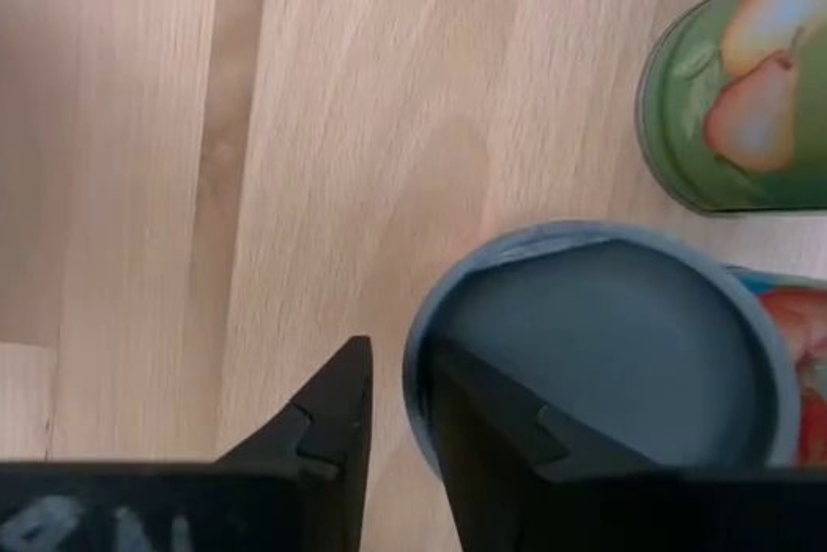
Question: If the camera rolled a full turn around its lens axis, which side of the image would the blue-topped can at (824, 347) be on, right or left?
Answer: right

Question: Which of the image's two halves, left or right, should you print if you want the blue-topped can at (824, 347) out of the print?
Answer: left

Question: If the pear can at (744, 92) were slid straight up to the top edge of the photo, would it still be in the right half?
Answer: yes

